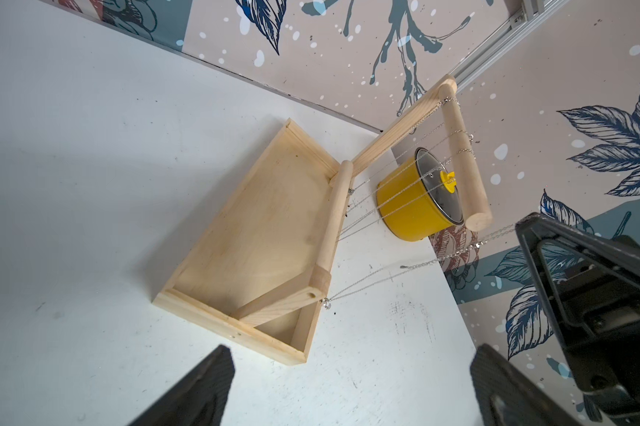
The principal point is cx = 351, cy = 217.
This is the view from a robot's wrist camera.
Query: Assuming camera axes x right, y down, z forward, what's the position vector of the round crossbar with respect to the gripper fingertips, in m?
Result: (0.095, -0.100, 0.114)
